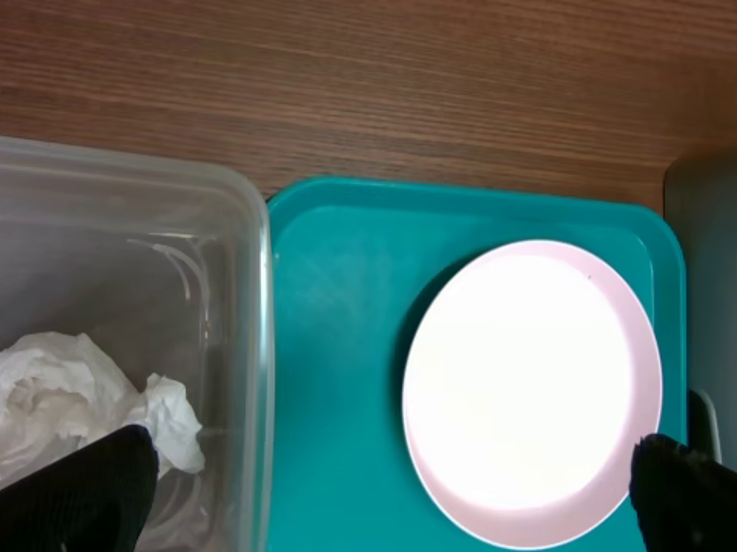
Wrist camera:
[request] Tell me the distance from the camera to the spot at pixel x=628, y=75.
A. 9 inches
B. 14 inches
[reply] B. 14 inches
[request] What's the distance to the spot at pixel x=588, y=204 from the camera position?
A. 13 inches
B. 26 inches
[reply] A. 13 inches
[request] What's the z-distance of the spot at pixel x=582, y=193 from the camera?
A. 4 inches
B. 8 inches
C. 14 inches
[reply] C. 14 inches
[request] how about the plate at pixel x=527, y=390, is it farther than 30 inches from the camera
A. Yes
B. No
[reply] B. No
